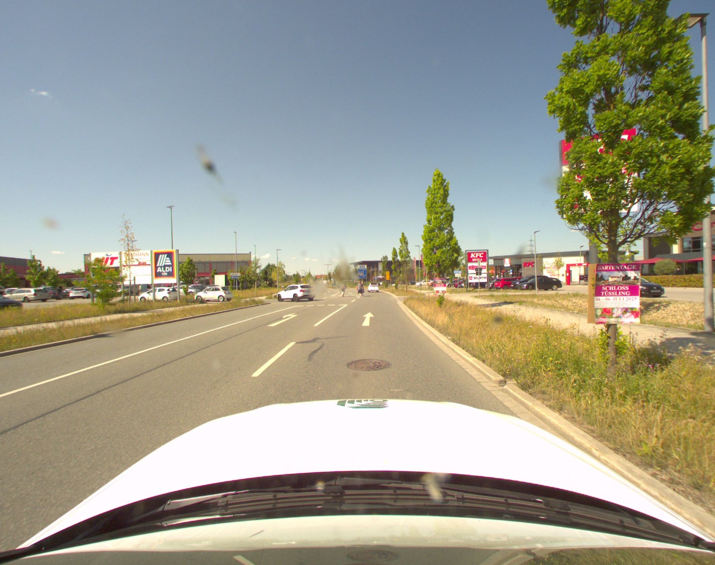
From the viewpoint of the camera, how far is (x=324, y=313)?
1561 cm

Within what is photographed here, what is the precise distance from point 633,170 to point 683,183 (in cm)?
56

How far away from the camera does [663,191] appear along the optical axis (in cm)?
389

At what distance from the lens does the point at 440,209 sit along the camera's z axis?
15034mm

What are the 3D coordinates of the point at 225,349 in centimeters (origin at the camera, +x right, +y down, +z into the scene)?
(-316, 158, 747)

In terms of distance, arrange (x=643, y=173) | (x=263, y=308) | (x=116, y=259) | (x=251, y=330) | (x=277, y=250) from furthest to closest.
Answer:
(x=277, y=250)
(x=116, y=259)
(x=263, y=308)
(x=251, y=330)
(x=643, y=173)

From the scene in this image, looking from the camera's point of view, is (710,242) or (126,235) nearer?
(710,242)

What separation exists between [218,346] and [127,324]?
7314 millimetres

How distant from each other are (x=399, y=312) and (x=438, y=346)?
8247mm

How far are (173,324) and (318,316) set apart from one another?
630 centimetres

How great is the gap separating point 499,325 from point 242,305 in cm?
1834

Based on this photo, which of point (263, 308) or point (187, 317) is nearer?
point (187, 317)

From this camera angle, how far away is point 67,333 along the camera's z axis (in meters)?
10.0

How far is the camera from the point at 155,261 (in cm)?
2621

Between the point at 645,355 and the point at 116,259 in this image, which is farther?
the point at 116,259

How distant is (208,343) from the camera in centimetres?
836

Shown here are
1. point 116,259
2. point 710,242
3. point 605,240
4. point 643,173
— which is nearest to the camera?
point 643,173

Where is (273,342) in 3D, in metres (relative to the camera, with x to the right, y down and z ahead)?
(-2.20, 1.54, 8.22)

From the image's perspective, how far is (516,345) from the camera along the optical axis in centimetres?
624

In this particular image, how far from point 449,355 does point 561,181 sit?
143 inches

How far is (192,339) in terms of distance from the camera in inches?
353

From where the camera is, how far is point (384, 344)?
7611mm

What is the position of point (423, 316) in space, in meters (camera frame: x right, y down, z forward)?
(2.52, 1.28, 11.87)
